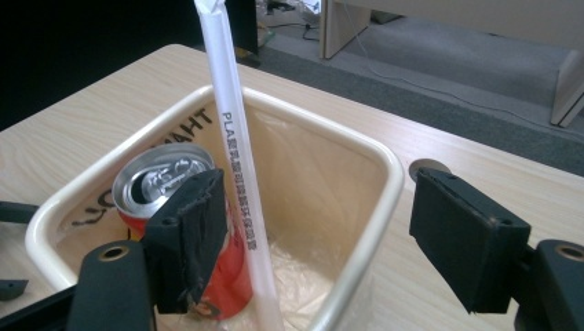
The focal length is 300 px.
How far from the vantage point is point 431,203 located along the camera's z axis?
0.287 ft

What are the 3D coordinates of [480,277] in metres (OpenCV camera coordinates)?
(0.043, 0.026, 0.068)

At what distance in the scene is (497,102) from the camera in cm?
145.1

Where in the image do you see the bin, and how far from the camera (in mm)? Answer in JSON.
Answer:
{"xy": [384, 207], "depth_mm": 150}

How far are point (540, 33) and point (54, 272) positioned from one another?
1.618 m

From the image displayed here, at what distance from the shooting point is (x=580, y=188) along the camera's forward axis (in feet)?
1.089

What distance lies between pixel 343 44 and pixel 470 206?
1.941 meters

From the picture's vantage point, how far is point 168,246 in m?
0.066

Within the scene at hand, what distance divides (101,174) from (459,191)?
7.19 inches

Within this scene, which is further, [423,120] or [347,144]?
[423,120]

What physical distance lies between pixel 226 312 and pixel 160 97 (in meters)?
0.369

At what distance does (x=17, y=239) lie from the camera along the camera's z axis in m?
0.316

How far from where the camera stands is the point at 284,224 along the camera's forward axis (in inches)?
11.64

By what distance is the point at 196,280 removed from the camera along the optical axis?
7.3 centimetres

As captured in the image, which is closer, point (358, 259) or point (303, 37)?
point (358, 259)

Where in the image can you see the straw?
[237,171]

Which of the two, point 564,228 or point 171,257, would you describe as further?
point 564,228

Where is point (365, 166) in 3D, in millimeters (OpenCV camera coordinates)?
(47, 1, 191)

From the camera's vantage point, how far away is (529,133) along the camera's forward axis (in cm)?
130.1
